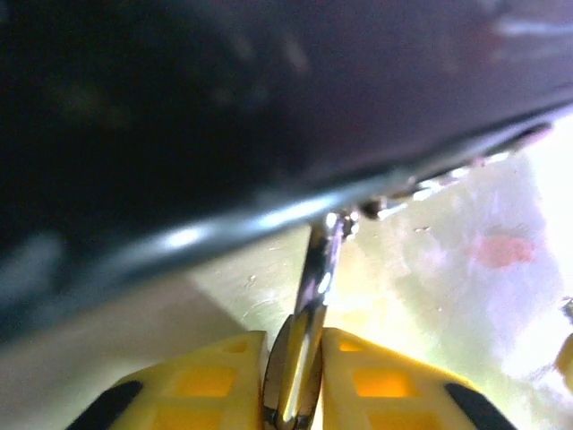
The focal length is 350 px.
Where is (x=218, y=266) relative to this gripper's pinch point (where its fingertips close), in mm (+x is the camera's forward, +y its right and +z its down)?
(5, -21, -15)

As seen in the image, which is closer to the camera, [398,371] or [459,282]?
[398,371]

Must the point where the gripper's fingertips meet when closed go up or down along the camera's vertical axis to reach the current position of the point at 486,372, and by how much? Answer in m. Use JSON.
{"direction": "down", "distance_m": 0.044}

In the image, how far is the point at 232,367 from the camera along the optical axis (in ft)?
0.229

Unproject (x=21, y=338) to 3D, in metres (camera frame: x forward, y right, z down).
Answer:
(0.075, -0.057, 0.027)

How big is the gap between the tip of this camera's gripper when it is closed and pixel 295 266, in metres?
0.023

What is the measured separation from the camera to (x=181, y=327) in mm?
93

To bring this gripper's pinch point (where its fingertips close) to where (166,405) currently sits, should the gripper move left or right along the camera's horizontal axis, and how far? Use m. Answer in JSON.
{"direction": "left", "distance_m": 0.021}

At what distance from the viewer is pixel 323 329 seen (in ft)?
0.287

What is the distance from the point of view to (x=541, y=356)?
0.635ft

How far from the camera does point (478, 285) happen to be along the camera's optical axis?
16.9cm

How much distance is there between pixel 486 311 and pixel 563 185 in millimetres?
131

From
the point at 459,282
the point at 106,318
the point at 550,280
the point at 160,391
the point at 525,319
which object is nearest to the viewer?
the point at 160,391

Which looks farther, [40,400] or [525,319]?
[525,319]

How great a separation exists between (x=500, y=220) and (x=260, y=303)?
14.8 cm

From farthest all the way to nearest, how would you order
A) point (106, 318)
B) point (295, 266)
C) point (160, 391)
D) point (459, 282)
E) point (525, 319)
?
point (525, 319)
point (459, 282)
point (295, 266)
point (106, 318)
point (160, 391)

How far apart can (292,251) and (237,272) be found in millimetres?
20

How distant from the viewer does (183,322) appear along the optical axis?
94 mm

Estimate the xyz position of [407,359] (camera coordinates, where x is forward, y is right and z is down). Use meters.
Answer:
(0.072, 0.025, 0.030)

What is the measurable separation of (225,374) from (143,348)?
29 mm

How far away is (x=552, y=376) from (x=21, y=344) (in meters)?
0.250

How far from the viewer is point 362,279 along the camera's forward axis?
12.9cm

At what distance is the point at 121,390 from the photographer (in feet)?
0.201

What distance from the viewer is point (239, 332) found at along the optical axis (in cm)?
10.2

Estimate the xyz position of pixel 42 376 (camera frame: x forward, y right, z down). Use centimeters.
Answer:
(7.6, -5.3, 3.5)

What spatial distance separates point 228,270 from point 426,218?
0.095 m

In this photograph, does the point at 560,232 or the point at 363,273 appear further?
the point at 560,232
